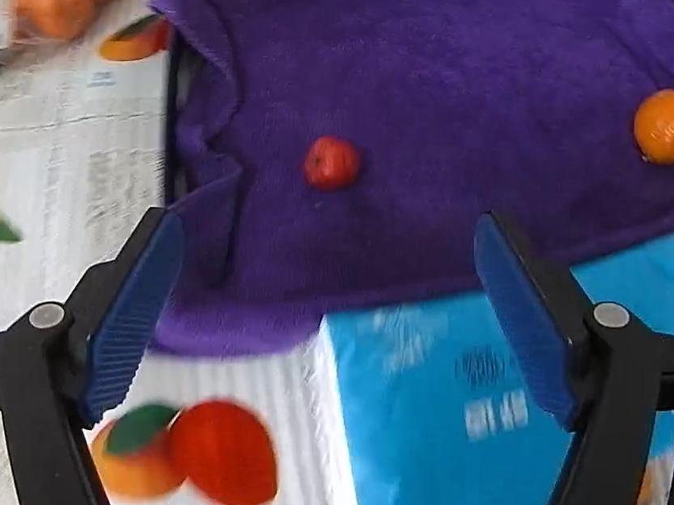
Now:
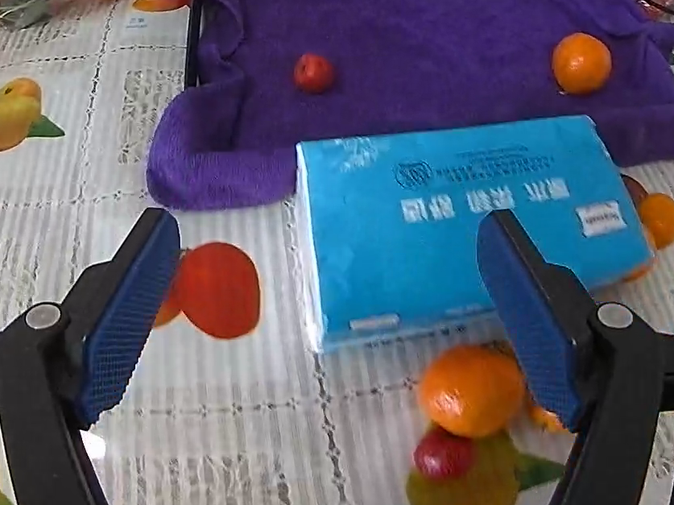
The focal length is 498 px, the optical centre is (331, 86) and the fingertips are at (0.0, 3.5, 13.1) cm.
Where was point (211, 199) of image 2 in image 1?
[209, 351]
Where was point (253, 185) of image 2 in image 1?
[260, 341]
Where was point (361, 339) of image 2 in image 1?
out of view
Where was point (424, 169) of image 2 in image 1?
[494, 361]
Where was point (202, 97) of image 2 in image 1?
[188, 211]
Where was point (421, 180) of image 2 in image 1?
[489, 376]
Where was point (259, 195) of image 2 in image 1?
[269, 348]
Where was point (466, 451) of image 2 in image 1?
out of view
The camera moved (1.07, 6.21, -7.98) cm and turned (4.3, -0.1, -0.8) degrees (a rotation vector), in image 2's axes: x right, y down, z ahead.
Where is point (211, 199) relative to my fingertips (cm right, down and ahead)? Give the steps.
Same point in image 1: (209, 351)
Lens distortion: too large to triangulate
Depth ≈ 25.0 cm
Right of the camera ≈ -6.3 cm
Down from the camera ≈ 5.9 cm
Offset = (right, down, depth) - fingertips = (-6.3, 5.9, 25.0) - (0.0, 3.5, 13.1) = (-6.3, 2.4, 11.9) cm
Is that point where the fingertips would close? no
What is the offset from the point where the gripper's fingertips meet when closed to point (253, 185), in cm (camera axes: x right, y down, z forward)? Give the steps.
Same point in image 1: (260, 341)
Lens distortion: too large to triangulate
Depth ≈ 24.5 cm
Right of the camera = (x - centre x) × depth / focal length = (253 - 331) × 24.5 / 498 = -3.8 cm
Down from the camera = (y - centre y) × depth / focal length = (185 - 86) × 24.5 / 498 = 4.9 cm
Offset = (right, down, depth) - fingertips = (-3.8, 4.9, 24.5) - (0.0, 3.5, 13.1) = (-3.8, 1.4, 11.4) cm
Is that point where the fingertips would close? no
